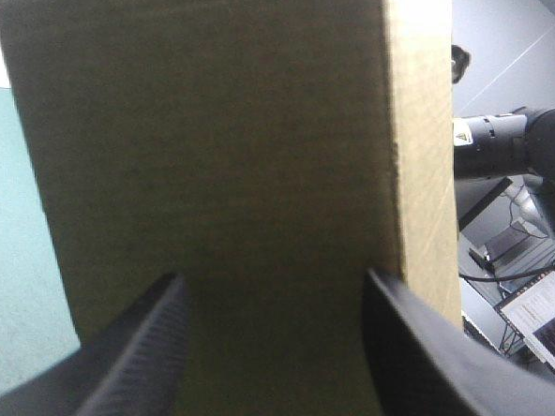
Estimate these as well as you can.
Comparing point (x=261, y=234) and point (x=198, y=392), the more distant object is point (x=198, y=392).
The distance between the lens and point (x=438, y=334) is 8.7 cm.
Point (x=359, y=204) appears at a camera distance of 11.4 cm.
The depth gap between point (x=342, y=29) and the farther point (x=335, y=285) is 2.0 cm.
